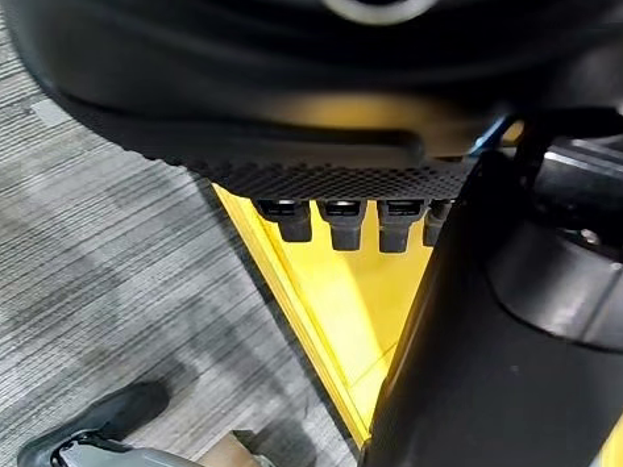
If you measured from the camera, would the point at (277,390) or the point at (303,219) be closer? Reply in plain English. Depth-wise, of the point at (277,390) and the point at (303,219), the nearer is the point at (303,219).
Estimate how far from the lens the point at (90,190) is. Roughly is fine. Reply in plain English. The point at (90,190) has a depth from the camera of 595 millimetres.
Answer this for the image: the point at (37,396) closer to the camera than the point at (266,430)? yes
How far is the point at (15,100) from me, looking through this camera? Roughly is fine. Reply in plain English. Seen from the camera, the point at (15,100) lies at a depth of 563 millimetres.
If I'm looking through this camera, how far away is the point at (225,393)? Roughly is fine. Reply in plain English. From where the picture was taken, the point at (225,393) is about 702 millimetres away.
